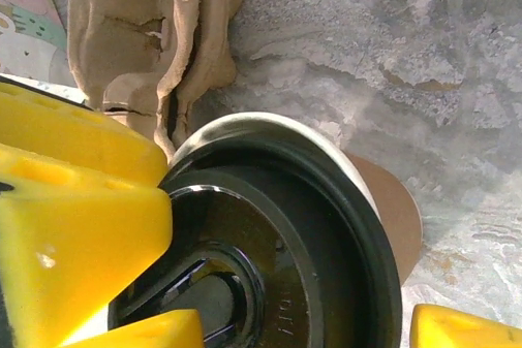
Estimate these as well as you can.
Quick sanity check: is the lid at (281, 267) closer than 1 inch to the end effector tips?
yes
